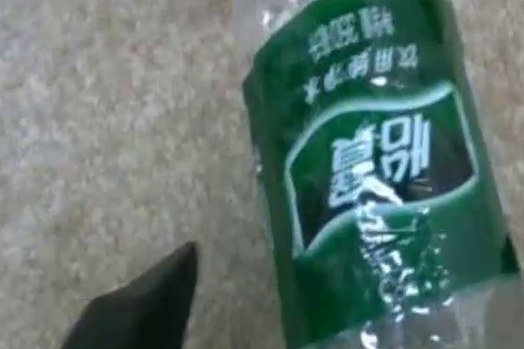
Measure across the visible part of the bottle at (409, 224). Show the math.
Real span ≈ 5.6 cm
Edge pixels: (272, 249), (501, 208)
Apparent span = √((501 - 272)² + (249 - 208)²) = 233 px
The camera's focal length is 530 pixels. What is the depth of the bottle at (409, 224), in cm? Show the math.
Distance = focal length × real span / apparent span = 530 × 5.6 / 233 = 12.7 cm
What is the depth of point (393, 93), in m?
0.122
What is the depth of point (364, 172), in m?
0.120
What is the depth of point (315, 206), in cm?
12.3
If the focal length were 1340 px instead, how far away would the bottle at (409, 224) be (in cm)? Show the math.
Distance = focal length × real span / apparent span = 1340 × 5.6 / 233 = 32.2 cm
